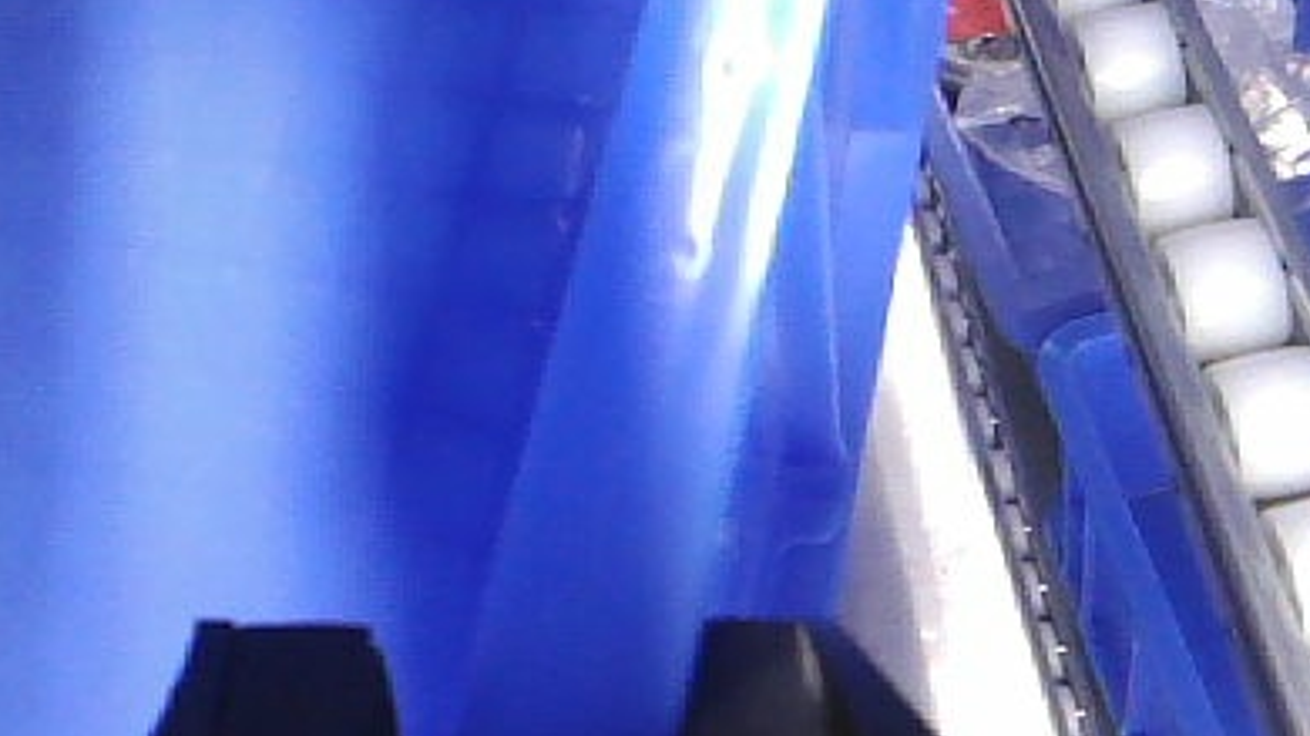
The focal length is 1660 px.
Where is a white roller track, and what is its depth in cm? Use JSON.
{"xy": [1244, 337], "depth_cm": 37.3}
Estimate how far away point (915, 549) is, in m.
0.413
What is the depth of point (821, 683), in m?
0.103
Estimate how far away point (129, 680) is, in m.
0.275
